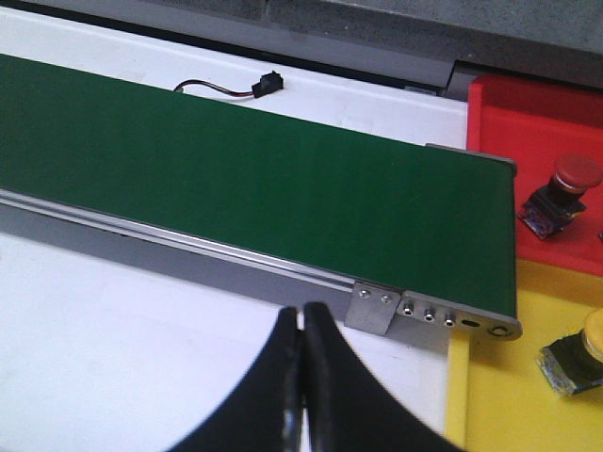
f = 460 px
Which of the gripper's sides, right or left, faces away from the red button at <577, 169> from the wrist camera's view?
Left
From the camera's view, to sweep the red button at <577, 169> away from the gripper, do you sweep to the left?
No
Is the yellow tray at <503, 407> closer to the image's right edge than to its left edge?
Yes
